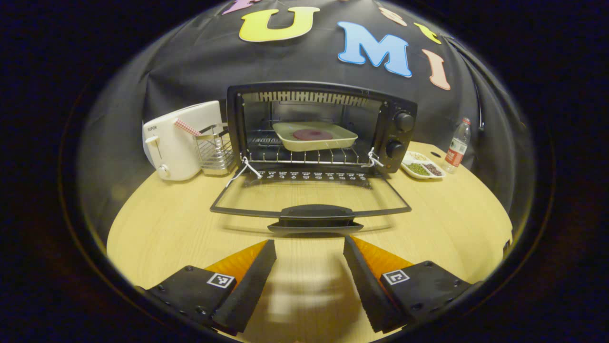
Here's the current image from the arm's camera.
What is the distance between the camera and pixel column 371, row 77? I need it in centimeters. 43.6
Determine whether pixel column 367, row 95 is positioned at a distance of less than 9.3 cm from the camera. no
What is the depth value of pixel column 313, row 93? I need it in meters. 0.210
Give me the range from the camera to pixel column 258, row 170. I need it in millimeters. 300
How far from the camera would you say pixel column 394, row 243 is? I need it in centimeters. 17.1
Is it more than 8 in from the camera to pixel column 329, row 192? yes
